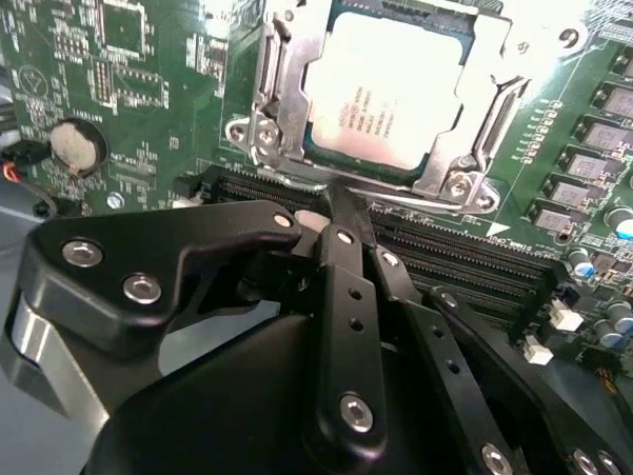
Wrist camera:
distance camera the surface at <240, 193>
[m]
0.168 meters
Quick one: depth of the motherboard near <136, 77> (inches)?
6.0 inches
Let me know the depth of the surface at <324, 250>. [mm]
109 millimeters
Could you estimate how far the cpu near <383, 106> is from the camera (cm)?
13.3 centimeters
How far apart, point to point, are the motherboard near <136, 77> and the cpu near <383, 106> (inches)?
3.6 inches
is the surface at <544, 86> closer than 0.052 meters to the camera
no
